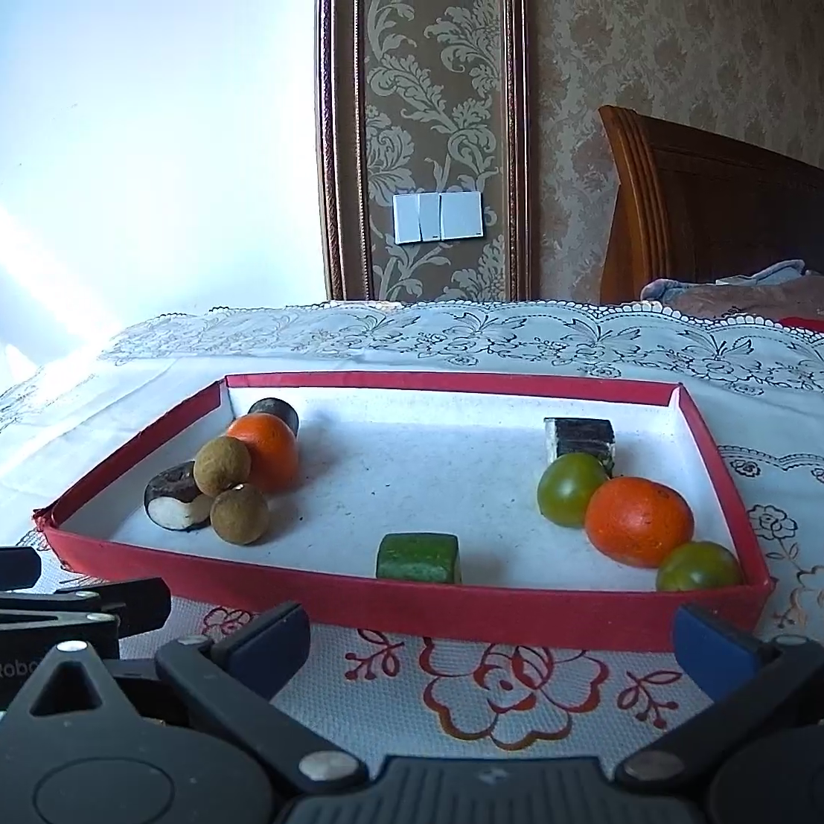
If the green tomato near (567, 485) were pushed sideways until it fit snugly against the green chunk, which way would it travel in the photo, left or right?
left
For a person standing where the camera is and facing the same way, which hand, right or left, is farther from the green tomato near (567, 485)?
left
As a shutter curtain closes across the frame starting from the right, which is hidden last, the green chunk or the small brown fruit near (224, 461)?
the small brown fruit
